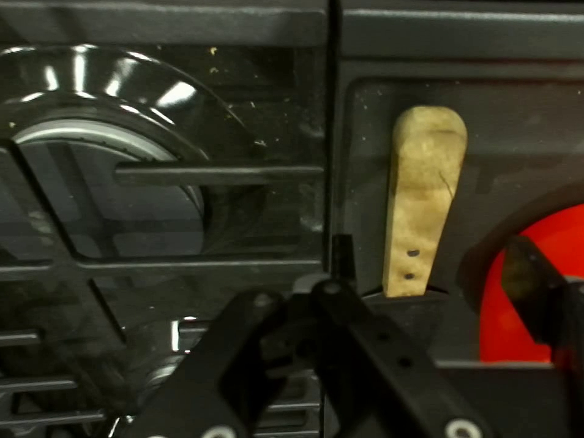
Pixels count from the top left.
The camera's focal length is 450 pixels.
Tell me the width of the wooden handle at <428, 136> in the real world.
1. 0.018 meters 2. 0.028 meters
2
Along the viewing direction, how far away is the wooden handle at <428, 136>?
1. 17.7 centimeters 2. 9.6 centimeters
1
